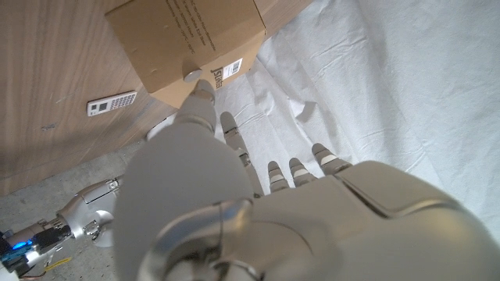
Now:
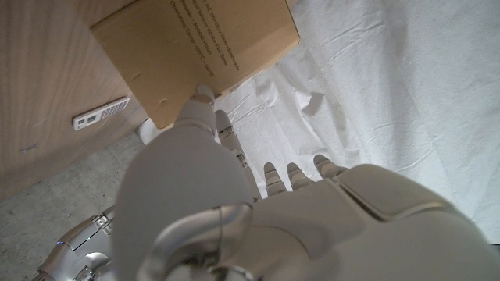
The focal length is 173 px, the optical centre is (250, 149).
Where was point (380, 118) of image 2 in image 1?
[370, 124]
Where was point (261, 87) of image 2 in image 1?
[259, 96]
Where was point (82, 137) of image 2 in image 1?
[94, 129]
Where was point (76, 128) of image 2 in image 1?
[90, 114]
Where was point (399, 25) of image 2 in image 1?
[379, 39]
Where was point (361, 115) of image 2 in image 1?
[351, 122]
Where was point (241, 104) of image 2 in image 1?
[241, 113]
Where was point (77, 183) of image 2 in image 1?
[85, 181]
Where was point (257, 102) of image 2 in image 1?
[255, 111]
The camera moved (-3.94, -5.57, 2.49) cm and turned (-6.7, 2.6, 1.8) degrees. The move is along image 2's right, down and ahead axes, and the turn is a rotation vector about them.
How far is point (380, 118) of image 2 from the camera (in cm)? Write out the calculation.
In image 1: (370, 124)
Lens distortion: small
Corrected for the turn = (370, 124) rotated by (6.7, -2.6, -1.8) degrees = (360, 100)
Parallax in x = 360 - 380 = -20 px
Pixels from centre = 360 - 250 = 110 px
Depth = (focal length * move right - pixels from centre * move ahead) / parallax = (173 * (-3.94) - 110 * 2.49) / (-20) = (-681.62 - 273.9) / (-20) = -955.52 / (-20) = 47.8 cm
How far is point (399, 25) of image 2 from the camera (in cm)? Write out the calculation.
In image 1: (379, 39)
Lens distortion: small, but non-square pixels can throw off triangulation
Depth ~ 38.3 cm
